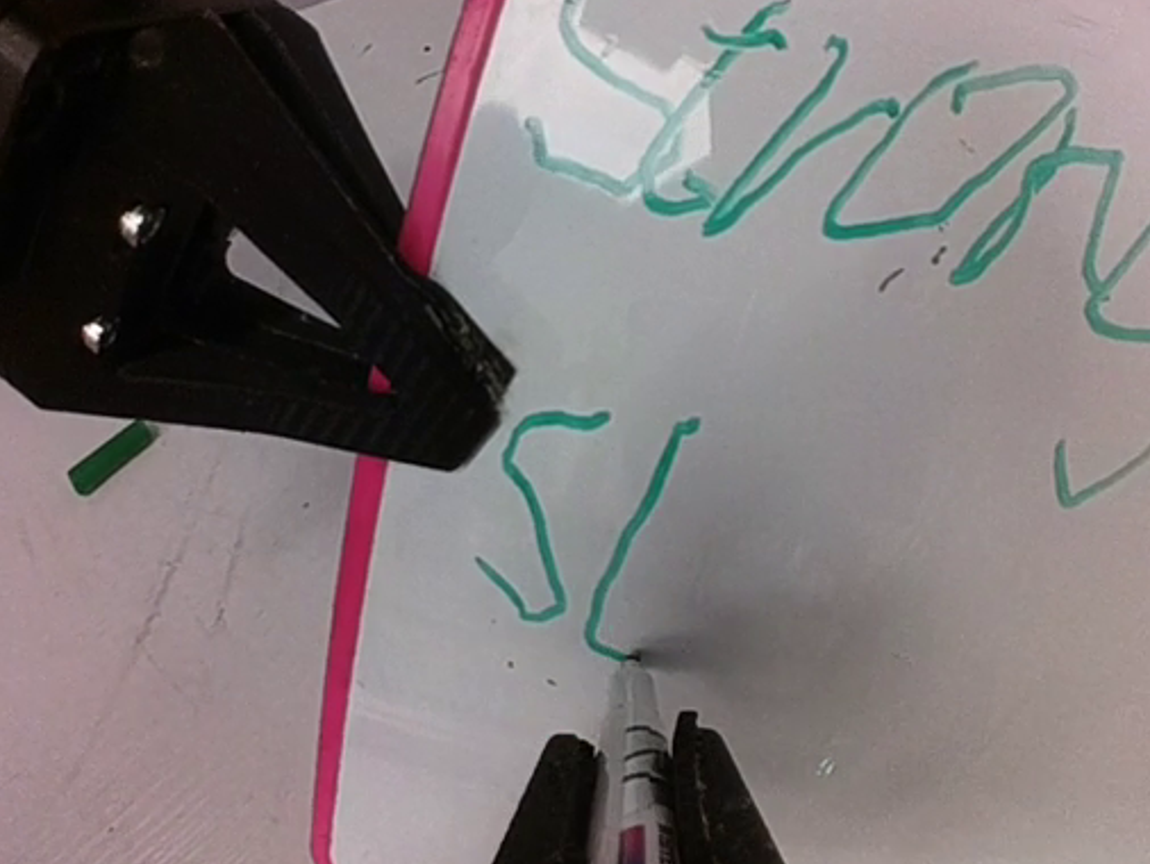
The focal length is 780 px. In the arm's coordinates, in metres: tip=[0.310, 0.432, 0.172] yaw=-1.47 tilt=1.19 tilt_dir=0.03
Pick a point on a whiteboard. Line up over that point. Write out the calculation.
Whiteboard: pixel (905, 233)
Spot straight below the gripper: (646, 766)
Offset right in the picture: about 0.033 m
Offset up in the picture: about 0.063 m
Picture right, in the arm's axes = (cos(yaw), sin(yaw)) = (cos(-1.47), sin(-1.47)) = (0.101, -0.995)
Picture up, in the arm's axes = (-sin(yaw), cos(yaw)) = (0.995, 0.101)
Move = offset right * picture right + offset up * picture up = 0.033 * (0.101, -0.995) + 0.063 * (0.995, 0.101) = (0.066, -0.026) m
New position = tip + move = (0.310, 0.432) + (0.066, -0.026) = (0.376, 0.406) m
Length of the move = sqrt(0.066^2 + (-0.026)^2) = 0.071 m
Lined up already (within 0.02 m)? 0.071 >= 0.02, so no
